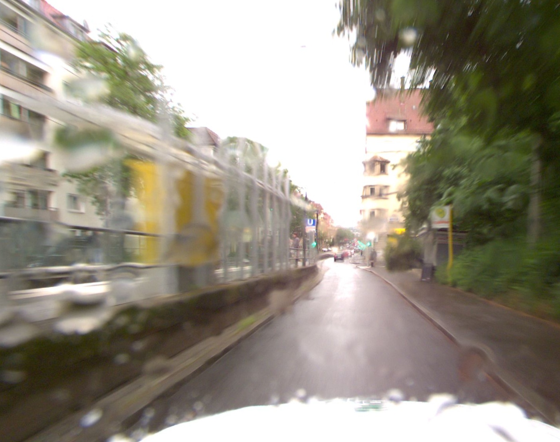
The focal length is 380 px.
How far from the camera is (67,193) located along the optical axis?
33050 millimetres

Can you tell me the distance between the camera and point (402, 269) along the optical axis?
30.6 meters

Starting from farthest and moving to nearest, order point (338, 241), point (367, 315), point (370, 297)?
point (338, 241), point (370, 297), point (367, 315)

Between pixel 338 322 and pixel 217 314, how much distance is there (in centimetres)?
259

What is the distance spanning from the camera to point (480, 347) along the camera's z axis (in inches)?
204

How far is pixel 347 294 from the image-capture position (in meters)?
14.5

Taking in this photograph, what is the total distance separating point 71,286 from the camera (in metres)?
17.5

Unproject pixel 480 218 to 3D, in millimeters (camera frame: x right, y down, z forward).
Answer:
(9536, -203, 16892)

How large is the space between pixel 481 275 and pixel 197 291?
30.3 ft

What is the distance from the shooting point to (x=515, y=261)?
9242mm

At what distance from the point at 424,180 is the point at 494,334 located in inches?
470

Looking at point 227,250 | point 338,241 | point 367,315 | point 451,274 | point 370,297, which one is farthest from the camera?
point 338,241

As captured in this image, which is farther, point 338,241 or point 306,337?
point 338,241

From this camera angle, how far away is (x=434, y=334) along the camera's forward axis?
6651mm

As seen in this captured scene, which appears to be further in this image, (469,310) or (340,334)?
(469,310)

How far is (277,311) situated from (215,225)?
3.23 metres

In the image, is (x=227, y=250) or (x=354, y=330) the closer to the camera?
(x=354, y=330)

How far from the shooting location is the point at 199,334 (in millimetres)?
6606

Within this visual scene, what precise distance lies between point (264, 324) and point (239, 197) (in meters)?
2.97

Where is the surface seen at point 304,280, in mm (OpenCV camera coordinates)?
(1287, 2895, 18857)

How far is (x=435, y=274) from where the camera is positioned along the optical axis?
1684 cm

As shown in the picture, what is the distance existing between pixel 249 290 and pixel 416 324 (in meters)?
3.92

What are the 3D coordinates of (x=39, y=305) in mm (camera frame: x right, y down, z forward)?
(-2413, 877, 4424)
